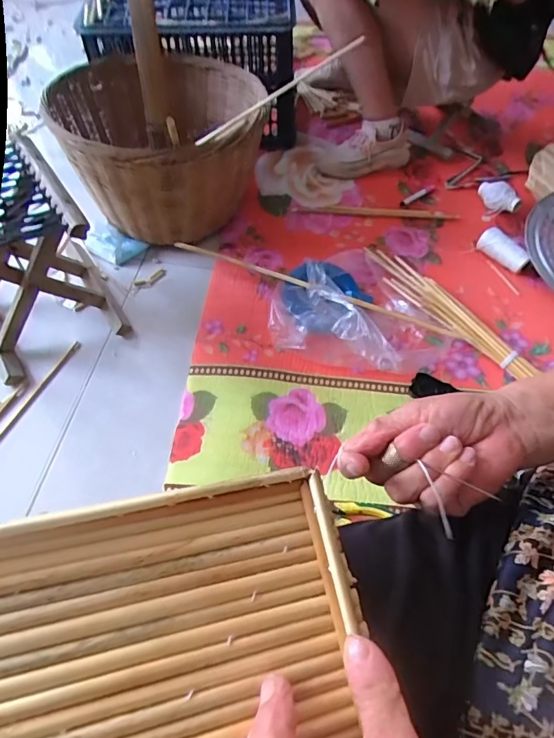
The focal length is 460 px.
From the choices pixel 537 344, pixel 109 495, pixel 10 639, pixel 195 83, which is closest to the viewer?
pixel 10 639

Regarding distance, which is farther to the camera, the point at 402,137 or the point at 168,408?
the point at 402,137

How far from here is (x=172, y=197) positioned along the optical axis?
81.1 centimetres

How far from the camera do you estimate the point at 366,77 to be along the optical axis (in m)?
0.92

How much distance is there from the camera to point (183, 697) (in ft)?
0.62

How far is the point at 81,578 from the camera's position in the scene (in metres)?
0.20

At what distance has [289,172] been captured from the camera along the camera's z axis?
1.08m

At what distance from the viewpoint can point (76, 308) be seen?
843 mm

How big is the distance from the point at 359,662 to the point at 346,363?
62.3 centimetres

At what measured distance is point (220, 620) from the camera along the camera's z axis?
0.20 metres

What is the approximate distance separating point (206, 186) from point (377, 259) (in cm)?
35.5

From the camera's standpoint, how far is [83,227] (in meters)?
0.64

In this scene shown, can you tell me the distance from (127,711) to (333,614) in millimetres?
94

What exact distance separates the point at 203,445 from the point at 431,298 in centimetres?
50.3

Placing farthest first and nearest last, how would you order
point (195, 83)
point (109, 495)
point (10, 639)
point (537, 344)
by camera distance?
point (195, 83) > point (537, 344) > point (109, 495) > point (10, 639)

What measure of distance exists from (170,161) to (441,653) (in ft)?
2.40

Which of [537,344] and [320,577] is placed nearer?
[320,577]

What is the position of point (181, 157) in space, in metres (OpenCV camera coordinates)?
(-0.158, -0.349, 0.753)

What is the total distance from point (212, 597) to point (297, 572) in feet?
0.14

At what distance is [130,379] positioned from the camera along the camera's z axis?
0.78m

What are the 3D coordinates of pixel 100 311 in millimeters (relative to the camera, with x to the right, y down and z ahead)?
(-327, -106, 846)

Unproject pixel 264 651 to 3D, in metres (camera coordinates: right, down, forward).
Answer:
(-0.005, 0.125, 0.203)
